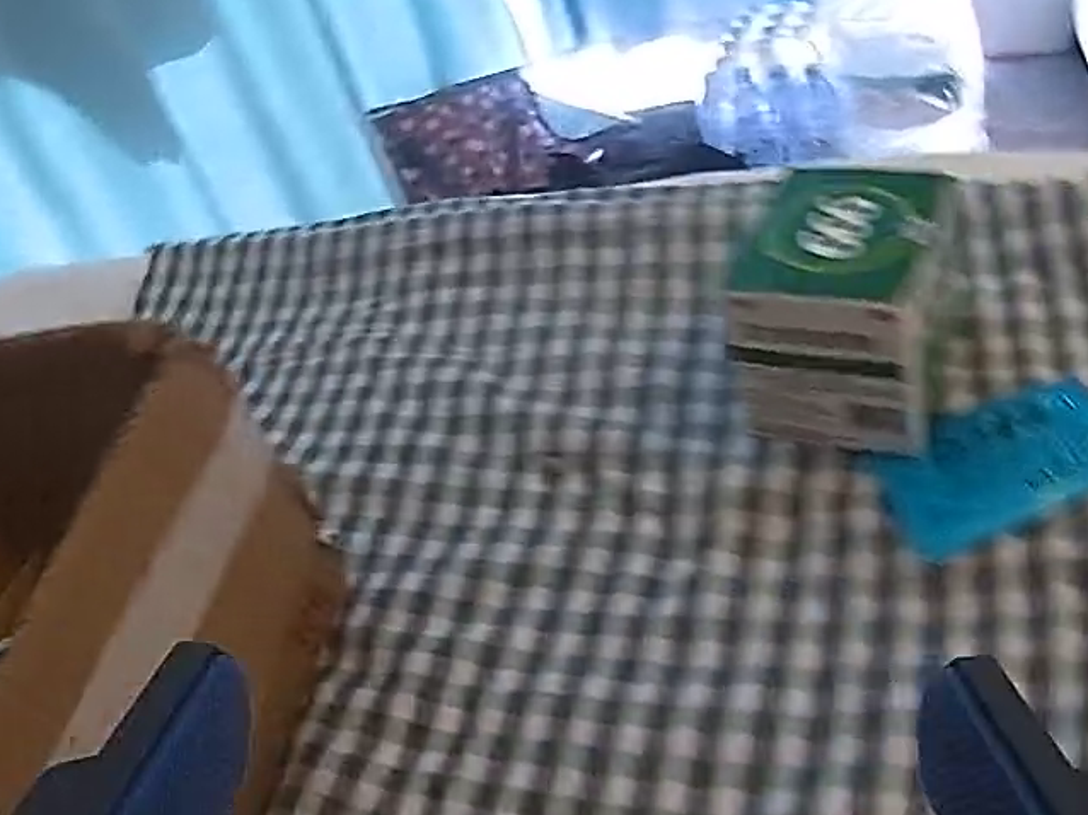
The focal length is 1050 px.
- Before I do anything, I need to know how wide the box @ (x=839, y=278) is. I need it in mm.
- 81 mm.
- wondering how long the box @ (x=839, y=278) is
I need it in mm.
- 114 mm.
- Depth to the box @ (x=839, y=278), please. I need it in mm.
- 381 mm.
